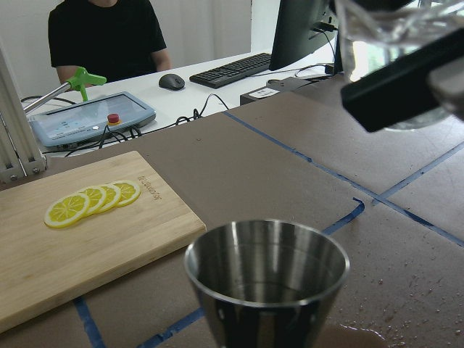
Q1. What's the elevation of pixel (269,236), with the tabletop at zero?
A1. About 20.7cm

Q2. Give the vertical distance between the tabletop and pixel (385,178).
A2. About 0.0cm

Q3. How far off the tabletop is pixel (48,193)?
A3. About 1.7cm

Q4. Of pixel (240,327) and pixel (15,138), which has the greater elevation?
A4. Pixel (240,327)

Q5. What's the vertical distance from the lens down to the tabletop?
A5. About 30.0cm

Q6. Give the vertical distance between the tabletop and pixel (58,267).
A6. About 1.7cm

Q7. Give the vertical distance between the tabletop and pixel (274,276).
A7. About 19.3cm

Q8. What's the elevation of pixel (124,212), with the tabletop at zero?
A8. About 1.7cm

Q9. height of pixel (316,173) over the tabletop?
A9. About 0.0cm

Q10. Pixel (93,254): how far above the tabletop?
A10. About 1.7cm

